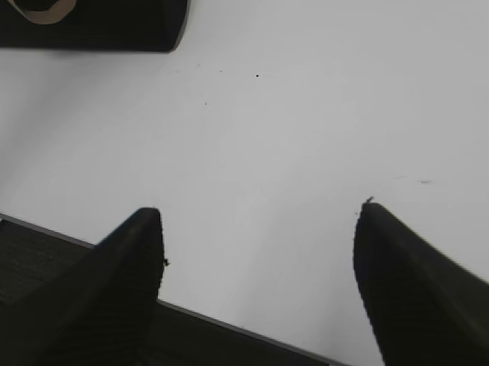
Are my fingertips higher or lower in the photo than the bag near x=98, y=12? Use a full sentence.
In the photo, the fingertips appear lower than the bag near x=98, y=12.
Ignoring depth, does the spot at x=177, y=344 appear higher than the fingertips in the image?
No.
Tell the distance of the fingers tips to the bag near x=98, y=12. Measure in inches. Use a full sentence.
The straight-line distance between the gripper tips and the bag near x=98, y=12 is 16.7in.
